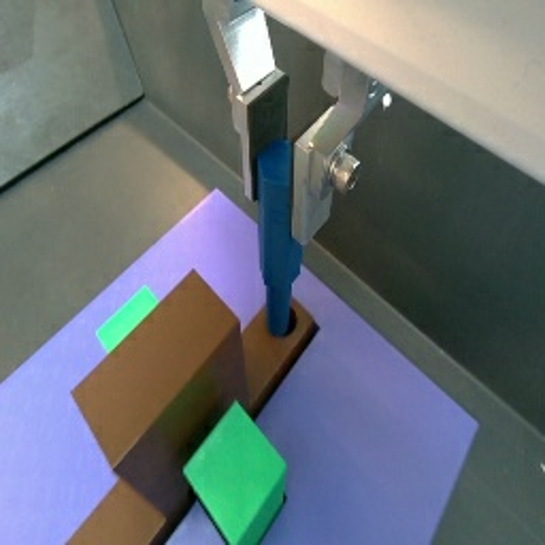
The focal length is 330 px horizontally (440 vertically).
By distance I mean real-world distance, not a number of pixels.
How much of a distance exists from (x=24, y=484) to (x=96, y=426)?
0.109 meters

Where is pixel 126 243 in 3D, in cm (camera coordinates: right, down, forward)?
(-14.1, -2.2, 33.3)

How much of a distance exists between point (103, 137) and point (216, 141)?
0.152 metres

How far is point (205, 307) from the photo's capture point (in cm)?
13.9

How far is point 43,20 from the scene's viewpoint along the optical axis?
0.397 meters

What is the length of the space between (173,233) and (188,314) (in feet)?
0.460

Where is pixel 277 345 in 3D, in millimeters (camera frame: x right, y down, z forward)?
(7, 35, 208)

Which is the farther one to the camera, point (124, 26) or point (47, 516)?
point (124, 26)

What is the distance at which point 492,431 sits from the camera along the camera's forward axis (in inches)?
9.57

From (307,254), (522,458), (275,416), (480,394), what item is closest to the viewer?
(275,416)

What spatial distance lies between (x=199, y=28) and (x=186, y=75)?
5.0cm

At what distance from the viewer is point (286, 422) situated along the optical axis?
195mm

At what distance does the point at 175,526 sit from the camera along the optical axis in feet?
0.567

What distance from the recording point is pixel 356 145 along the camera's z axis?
27.2 centimetres

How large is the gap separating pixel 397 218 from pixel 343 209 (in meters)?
0.048

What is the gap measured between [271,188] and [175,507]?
0.412ft

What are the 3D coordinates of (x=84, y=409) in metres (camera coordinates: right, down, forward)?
(-0.066, 0.037, 0.119)

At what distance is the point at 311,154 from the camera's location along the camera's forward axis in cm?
11.3

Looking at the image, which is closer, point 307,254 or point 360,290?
point 360,290

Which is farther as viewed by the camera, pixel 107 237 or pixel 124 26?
pixel 124 26

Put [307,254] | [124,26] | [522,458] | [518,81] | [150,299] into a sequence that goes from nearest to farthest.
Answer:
1. [518,81]
2. [150,299]
3. [522,458]
4. [307,254]
5. [124,26]

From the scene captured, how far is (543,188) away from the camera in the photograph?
199mm

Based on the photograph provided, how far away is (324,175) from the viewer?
0.378 ft
